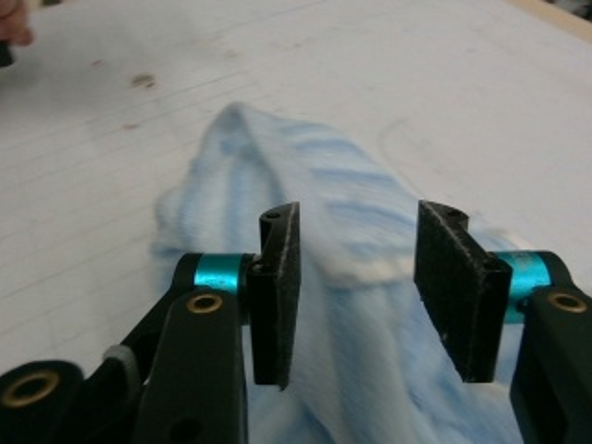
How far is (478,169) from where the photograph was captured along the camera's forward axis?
9.40 inches

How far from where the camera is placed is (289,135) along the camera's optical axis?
0.877 ft

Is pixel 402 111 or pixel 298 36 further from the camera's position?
pixel 298 36

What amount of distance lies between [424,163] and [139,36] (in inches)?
11.04

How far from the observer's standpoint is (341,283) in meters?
0.196

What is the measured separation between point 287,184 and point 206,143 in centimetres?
6.6

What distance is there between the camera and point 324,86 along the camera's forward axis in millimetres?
301

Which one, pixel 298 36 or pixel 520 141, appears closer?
pixel 520 141

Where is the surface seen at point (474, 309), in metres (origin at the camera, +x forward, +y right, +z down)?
(0.074, 0.034, 0.016)

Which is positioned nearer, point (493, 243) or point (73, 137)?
point (493, 243)

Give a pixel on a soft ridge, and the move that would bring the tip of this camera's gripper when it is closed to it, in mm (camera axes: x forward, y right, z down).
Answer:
[333, 243], offset (100, 5, 5)

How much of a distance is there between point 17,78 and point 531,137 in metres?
0.387

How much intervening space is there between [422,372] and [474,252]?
10.9cm

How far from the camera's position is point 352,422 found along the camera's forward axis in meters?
0.157

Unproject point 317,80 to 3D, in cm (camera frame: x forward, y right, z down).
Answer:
(30.7, 1.7, -10.8)

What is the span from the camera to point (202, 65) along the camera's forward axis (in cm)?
32.8

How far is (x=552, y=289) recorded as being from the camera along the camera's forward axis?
0.068m

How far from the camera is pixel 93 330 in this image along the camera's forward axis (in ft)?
0.624
